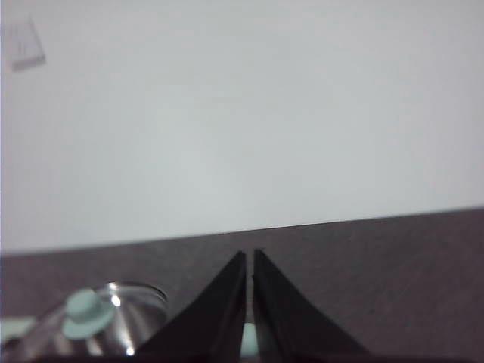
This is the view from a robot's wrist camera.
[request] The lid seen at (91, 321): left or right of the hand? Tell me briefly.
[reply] My answer: left.
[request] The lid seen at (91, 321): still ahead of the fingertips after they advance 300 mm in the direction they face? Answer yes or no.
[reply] no
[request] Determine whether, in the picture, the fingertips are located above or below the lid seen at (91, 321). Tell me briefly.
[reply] The fingertips appear above the lid seen at (91, 321) in the picture.
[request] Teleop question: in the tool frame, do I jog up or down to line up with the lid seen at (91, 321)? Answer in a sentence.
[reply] It's down.
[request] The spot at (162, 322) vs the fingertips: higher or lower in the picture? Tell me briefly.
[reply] In the picture, the spot at (162, 322) appears lower than the fingertips.
